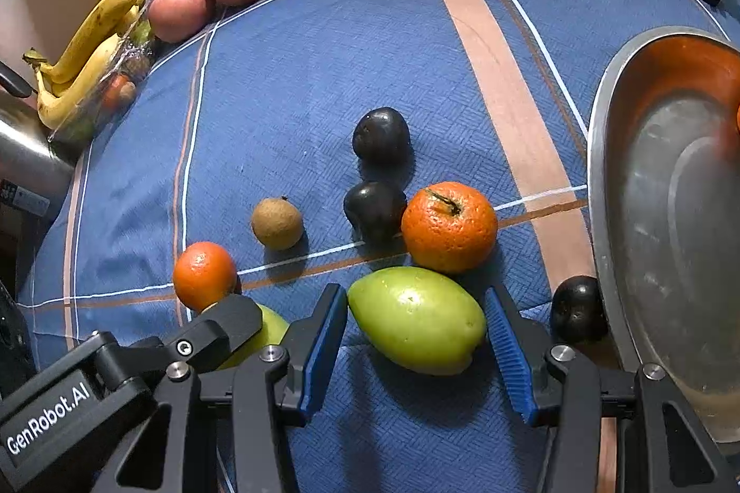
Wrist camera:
In a mirrored, selfie-style preview of this shot, which way from the small brown fruit seen at x=277, y=223 is the tangerine seen at x=447, y=220: right or left?
(1) left
(2) right
=> (1)
After a horizontal flip of the picture, which one should I tell a viewer is the rightmost, the small brown fruit seen at x=277, y=223 or the tangerine seen at x=447, y=220?
(1) the tangerine
(2) the small brown fruit
=> (2)
Which half of the picture would contain the smaller orange seen at x=203, y=270, right or left, after a flip that keeps the left and right edges where they are?
(1) right
(2) left
=> (2)
